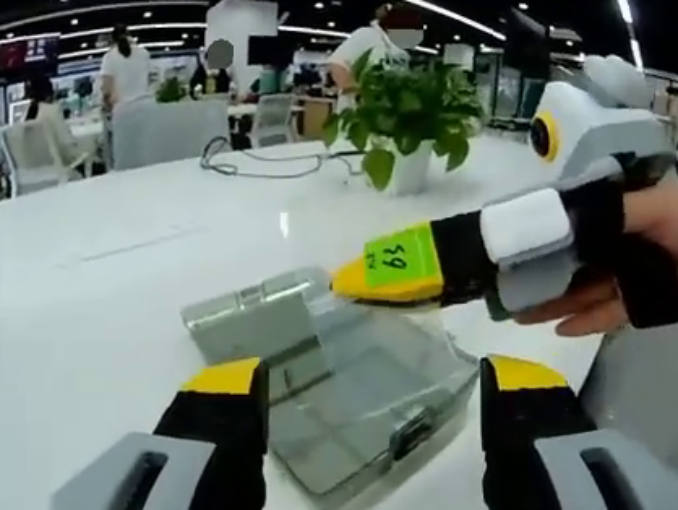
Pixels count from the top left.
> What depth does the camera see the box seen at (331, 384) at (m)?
Its depth is about 0.28 metres.
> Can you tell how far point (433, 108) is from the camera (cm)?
Close to 62 centimetres.
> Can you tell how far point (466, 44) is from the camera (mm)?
Looks like 4787 millimetres.
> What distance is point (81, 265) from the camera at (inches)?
17 inches, roughly.
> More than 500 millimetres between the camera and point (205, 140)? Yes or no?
Yes.
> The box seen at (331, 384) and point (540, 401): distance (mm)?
My estimate is 230 millimetres.
